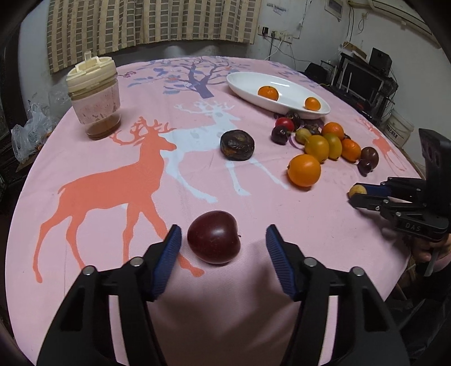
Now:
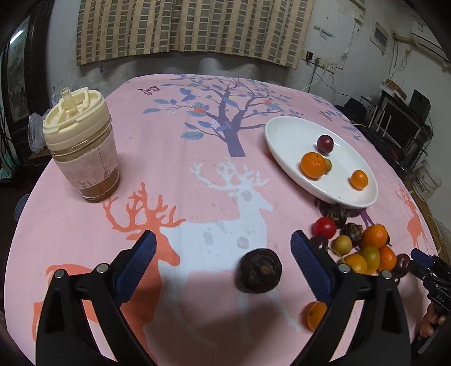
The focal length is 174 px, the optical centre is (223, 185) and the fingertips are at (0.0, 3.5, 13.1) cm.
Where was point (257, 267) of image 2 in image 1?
[234, 137]
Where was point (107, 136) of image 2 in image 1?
[115, 82]
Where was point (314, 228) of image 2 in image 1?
[275, 124]
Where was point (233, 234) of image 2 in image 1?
[213, 131]
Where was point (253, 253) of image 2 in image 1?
[229, 131]
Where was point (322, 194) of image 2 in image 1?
[277, 105]
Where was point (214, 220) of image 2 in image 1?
[198, 127]
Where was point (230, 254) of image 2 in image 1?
[213, 141]
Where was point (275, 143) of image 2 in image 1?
[236, 83]
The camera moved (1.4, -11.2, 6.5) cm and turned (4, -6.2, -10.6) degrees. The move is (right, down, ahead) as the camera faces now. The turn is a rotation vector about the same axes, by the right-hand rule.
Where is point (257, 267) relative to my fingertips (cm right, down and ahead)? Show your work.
Match in image 1: (234, 137)
Lens distortion: too large to triangulate
Estimated depth: about 14.0 cm
Right of the camera: about 3.1 cm
Down from the camera: about 7.3 cm
Offset = (right, down, depth) - fingertips = (3.1, 7.3, 14.0) - (0.0, 3.5, 13.1) = (3.1, 3.8, 0.9) cm
Between the fingers? no
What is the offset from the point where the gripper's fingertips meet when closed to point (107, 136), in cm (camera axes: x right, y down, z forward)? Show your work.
Match in image 1: (115, 82)
Lens distortion: too large to triangulate
Estimated depth: about 14.8 cm
Right of the camera: about -12.2 cm
Down from the camera: about -5.1 cm
Offset = (right, down, depth) - fingertips = (-12.2, -5.1, 14.8) - (0.0, 3.5, 13.1) = (-12.2, -8.6, 1.7) cm
Between the fingers? no
